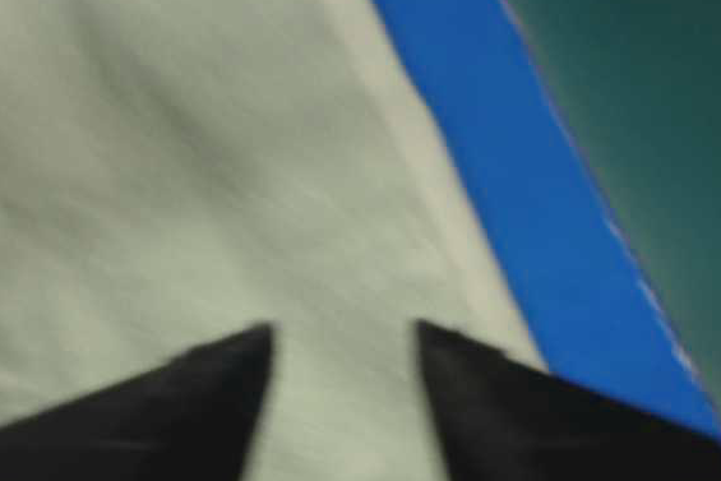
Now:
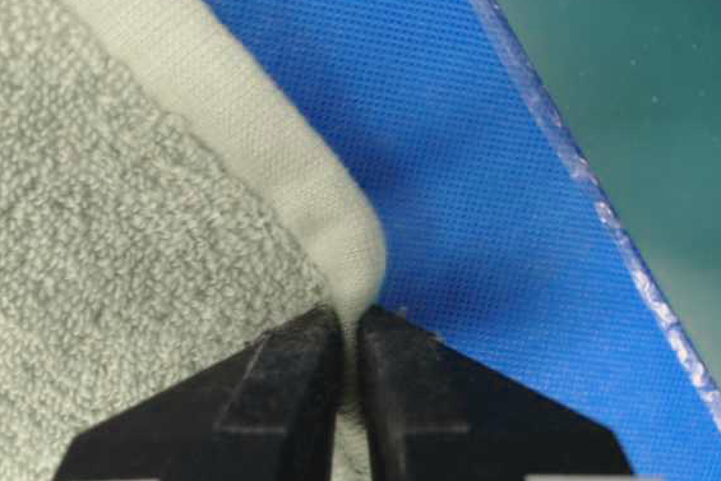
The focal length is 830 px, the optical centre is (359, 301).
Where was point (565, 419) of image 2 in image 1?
on the gripper
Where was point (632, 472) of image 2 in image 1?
on the gripper
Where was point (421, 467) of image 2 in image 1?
on the gripper
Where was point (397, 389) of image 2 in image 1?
on the gripper
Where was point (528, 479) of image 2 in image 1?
on the gripper
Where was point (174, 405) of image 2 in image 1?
on the gripper
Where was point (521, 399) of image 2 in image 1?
on the gripper
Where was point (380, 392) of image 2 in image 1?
on the gripper
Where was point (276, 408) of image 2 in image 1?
on the gripper
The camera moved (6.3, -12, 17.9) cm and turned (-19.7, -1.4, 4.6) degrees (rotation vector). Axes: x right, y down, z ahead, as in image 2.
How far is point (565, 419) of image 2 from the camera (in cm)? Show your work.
Match in image 1: it moves with the camera, so can't triangulate
Depth by eye ≈ 9.4 cm
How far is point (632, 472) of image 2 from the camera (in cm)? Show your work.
Match in image 1: it moves with the camera, so can't triangulate
Depth by eye ≈ 8.1 cm
